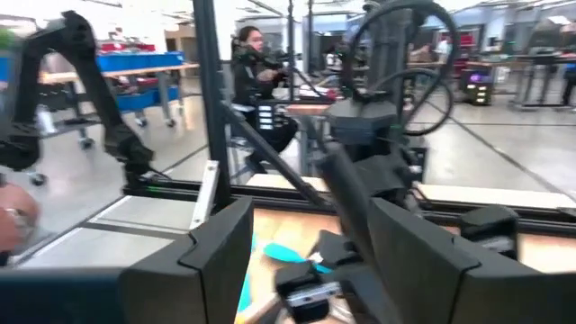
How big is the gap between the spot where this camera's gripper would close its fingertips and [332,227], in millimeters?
484

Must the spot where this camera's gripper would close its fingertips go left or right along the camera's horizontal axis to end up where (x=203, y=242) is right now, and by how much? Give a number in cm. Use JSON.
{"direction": "left", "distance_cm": 3.0}

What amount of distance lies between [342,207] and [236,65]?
200.2 centimetres

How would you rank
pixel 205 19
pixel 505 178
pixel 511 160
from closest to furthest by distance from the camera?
pixel 205 19
pixel 505 178
pixel 511 160

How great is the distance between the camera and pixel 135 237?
1.996 metres

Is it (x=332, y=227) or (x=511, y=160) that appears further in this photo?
(x=511, y=160)

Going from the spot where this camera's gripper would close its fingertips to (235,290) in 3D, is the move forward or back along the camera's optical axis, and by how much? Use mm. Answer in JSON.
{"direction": "back", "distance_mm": 26}

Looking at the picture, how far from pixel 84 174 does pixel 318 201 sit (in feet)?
10.919

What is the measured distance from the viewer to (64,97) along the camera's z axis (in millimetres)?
3448

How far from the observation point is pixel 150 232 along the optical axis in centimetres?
203.8

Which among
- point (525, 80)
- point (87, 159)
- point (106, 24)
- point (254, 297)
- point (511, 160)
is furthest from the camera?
point (525, 80)

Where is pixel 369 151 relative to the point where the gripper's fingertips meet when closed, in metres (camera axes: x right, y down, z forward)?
(0.063, -0.027, 0.152)

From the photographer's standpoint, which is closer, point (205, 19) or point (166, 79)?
point (205, 19)

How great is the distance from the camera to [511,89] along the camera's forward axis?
507.0 cm

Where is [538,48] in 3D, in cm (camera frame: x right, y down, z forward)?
(380.4, -169.8, 437.1)

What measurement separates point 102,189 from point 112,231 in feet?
2.886

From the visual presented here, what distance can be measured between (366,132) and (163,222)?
7.220ft

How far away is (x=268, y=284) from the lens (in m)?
0.435

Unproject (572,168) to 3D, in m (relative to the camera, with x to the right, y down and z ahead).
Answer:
(2.786, 0.079, 2.822)

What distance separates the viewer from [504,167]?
2.959m

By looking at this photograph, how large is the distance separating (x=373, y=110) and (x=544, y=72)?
6.150 meters

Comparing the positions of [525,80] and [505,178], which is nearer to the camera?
[505,178]

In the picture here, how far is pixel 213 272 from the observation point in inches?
2.54

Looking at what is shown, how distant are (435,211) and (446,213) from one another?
0.021 m

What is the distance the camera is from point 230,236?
0.076m

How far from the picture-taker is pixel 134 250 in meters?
1.855

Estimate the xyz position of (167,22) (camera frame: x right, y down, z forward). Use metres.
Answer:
(-1.854, -2.164, 4.531)
